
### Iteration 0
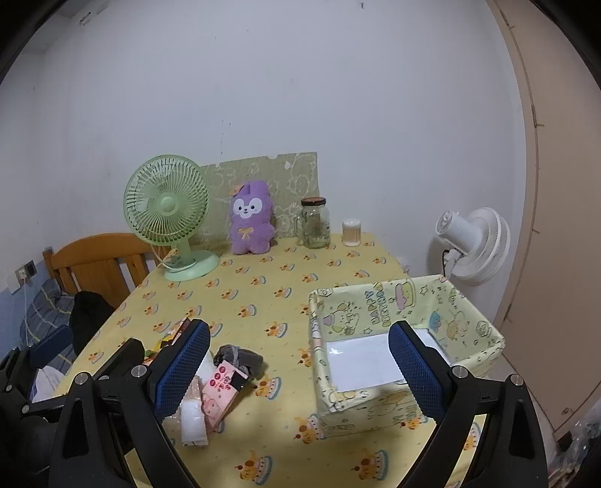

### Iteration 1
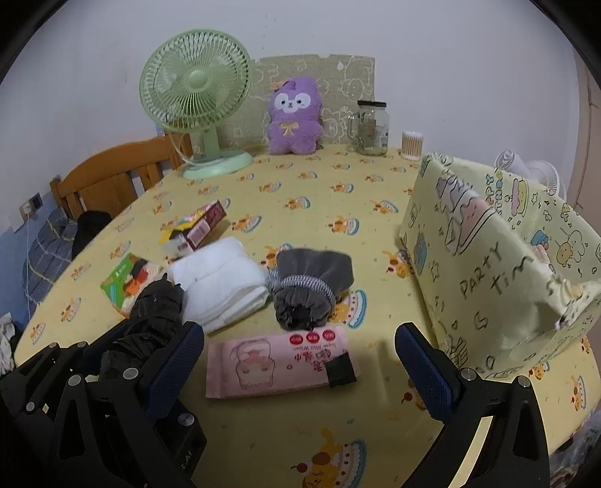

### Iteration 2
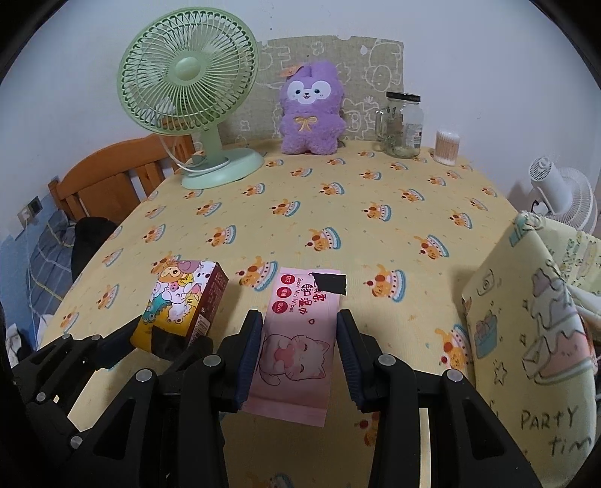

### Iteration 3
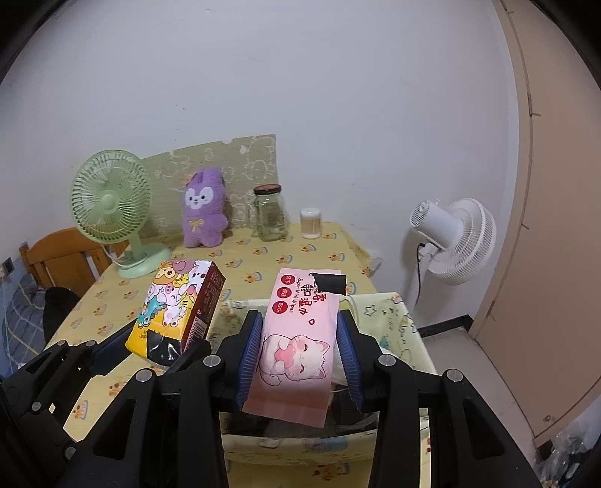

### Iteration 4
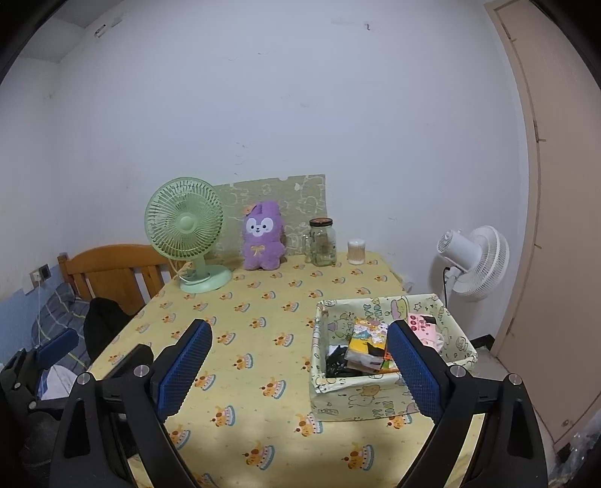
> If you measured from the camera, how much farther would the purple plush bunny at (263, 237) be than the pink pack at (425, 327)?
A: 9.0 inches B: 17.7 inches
B
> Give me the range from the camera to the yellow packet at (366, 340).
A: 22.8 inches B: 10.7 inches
B
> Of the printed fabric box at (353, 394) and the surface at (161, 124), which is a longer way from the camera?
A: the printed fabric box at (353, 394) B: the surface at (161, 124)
B
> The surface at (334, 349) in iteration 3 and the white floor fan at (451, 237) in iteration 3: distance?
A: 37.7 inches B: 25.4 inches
B
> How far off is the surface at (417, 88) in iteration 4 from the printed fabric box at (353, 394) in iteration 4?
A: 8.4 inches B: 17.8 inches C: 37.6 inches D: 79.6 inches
C
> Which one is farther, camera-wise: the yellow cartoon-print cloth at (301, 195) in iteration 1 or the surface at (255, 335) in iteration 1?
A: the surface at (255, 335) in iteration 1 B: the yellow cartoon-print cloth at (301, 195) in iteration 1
B
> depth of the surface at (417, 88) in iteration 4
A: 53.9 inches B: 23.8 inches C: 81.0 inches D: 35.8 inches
B
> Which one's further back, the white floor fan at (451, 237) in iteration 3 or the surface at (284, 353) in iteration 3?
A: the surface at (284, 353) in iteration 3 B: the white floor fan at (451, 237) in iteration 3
B
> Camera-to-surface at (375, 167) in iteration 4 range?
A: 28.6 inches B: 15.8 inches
A
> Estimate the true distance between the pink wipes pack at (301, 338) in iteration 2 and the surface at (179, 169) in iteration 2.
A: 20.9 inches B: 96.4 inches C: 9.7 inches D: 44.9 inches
A
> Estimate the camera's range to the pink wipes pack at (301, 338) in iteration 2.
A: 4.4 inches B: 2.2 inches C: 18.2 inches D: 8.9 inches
A
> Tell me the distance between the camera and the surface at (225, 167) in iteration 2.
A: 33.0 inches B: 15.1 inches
B
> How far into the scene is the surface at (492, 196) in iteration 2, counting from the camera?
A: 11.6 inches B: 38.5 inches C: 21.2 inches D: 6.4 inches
A
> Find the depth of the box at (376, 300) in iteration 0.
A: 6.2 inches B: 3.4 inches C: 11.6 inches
C
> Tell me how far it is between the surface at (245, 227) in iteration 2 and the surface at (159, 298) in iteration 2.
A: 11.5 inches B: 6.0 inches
B
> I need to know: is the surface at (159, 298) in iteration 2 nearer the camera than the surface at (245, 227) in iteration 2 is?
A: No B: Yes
B
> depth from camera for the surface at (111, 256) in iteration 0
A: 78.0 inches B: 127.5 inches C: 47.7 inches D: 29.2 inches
D
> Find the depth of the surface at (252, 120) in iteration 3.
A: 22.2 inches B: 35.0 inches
A
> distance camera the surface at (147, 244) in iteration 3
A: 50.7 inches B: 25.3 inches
B
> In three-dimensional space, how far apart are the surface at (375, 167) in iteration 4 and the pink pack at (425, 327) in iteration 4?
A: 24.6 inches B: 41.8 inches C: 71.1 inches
A
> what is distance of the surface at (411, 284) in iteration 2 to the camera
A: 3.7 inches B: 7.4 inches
B
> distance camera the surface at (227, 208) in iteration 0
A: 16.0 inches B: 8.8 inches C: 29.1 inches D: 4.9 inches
C
